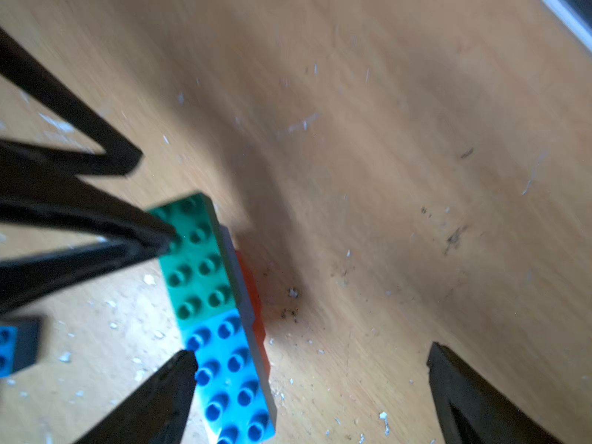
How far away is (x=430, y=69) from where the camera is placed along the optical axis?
0.775ft

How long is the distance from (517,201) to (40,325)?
41.3cm

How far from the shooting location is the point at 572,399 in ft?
0.668

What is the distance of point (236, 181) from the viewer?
0.215m

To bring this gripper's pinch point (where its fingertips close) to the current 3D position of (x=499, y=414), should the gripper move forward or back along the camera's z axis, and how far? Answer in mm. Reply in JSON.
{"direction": "back", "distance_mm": 34}

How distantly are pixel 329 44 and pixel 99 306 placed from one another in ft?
0.949

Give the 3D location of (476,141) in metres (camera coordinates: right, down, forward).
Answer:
(0.172, -0.071, 0.229)

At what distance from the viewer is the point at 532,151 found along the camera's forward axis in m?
0.230

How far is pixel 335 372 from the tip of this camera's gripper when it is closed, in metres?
0.125

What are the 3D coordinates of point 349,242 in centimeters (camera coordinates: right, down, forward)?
(4.7, 1.7, 21.2)

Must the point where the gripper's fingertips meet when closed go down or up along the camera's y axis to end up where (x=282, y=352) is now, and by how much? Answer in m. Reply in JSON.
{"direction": "down", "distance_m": 0.048}

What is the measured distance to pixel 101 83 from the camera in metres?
0.222

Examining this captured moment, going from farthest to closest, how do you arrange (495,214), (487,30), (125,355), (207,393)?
(487,30) > (495,214) > (125,355) > (207,393)

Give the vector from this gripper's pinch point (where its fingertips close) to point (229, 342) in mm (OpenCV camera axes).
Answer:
(-37, 5, 28)

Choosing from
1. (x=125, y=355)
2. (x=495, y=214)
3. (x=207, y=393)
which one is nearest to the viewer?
(x=207, y=393)

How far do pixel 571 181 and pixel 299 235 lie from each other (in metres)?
0.266

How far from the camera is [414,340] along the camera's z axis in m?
0.205

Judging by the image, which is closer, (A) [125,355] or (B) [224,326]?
(B) [224,326]

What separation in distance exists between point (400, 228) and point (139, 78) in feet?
0.857

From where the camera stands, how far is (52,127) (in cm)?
21.7

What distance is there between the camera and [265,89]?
0.742 feet

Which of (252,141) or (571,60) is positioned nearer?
(252,141)

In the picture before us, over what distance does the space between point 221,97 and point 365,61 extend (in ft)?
0.453

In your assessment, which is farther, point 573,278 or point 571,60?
point 571,60

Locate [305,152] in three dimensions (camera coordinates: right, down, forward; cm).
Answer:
(0.9, -5.7, 22.0)

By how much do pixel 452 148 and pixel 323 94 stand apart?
0.130m

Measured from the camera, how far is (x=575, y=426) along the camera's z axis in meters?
0.201
